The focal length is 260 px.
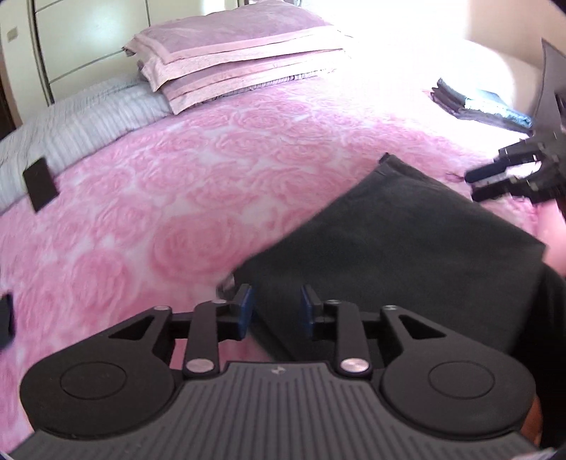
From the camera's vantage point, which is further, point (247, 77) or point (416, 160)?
point (247, 77)

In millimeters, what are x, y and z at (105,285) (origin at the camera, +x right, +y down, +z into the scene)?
(-205, 64, 256)

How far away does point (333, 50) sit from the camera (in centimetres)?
81.8

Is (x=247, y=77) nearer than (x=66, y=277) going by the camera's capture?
No

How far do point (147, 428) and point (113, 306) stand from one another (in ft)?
0.828

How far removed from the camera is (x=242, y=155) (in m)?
0.461

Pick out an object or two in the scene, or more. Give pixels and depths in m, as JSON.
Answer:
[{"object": "pink rose-patterned bedspread", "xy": [177, 219], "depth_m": 0.336}]

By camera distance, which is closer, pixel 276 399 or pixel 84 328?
pixel 276 399

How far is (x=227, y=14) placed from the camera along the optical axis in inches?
27.50

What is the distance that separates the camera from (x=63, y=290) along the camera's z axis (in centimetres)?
24.9

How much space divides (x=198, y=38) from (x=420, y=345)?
82.3 cm

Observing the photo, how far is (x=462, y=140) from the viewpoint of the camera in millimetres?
489

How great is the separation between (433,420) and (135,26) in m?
2.163

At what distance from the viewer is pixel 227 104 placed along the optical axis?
0.671m

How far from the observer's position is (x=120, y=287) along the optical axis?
0.831ft

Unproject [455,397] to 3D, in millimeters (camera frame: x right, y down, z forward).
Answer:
(42, 40, 44)

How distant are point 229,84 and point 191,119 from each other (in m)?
0.186

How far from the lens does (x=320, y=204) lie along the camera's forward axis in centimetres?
34.2
